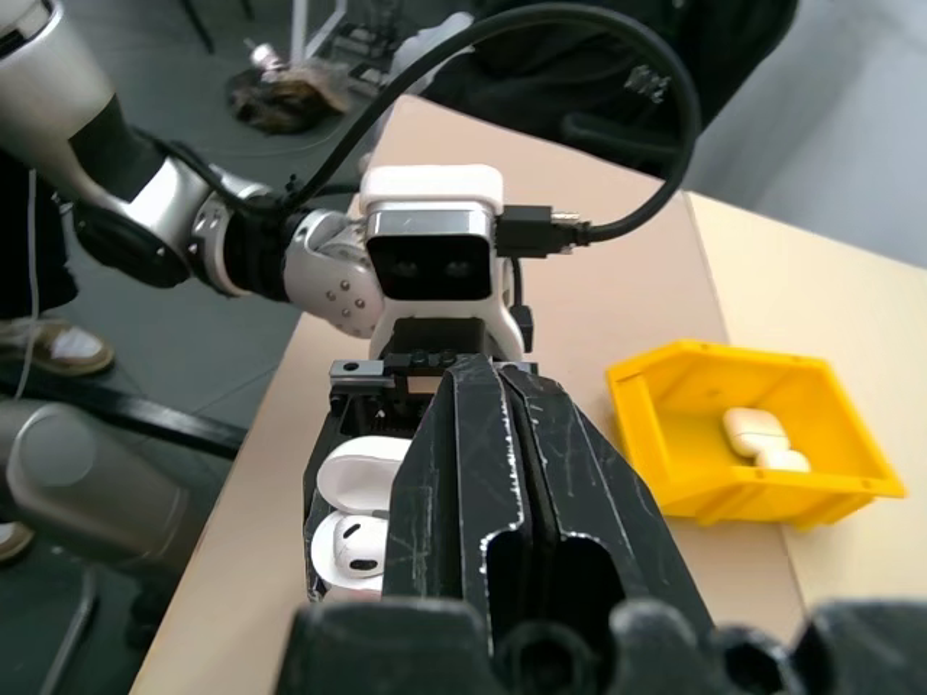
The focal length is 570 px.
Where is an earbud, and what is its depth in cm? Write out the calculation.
Position in the image: (358, 543)
Edge pixels: (356, 578), (362, 516)
Span in pixels = √((362 - 356)² + (578 - 516)²) = 62 px
Real span ≈ 1.6 cm
Distance from the camera = focal length × real span / span in pixels = 570 × 1.6 / 62 = 14.7 cm
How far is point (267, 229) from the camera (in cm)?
30.6
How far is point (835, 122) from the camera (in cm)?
104.8
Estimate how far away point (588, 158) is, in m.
0.705
